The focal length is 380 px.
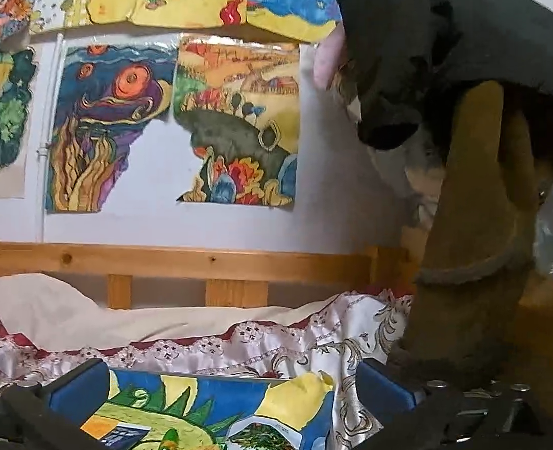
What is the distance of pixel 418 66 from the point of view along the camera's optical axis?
0.401 metres

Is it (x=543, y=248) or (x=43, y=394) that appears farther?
(x=543, y=248)

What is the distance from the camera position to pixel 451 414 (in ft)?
0.239

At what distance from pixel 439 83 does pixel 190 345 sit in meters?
0.519

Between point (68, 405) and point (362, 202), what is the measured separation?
2.527ft

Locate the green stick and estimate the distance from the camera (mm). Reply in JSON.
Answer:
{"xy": [165, 448], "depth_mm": 358}

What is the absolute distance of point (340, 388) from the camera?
0.447 m

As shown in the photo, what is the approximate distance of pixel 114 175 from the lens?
0.728m

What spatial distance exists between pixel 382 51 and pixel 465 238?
0.233m

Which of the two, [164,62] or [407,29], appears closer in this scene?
[407,29]

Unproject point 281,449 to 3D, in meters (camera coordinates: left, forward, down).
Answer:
(-0.010, 0.344, 0.227)

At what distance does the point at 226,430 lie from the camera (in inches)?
15.13

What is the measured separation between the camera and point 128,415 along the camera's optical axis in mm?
422

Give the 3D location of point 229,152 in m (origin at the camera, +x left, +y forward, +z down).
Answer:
(0.093, 0.767, -0.149)

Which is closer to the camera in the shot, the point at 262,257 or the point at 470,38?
the point at 470,38

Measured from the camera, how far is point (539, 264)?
24.8 cm

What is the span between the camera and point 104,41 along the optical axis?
711 millimetres

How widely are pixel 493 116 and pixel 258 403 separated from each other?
0.444 metres
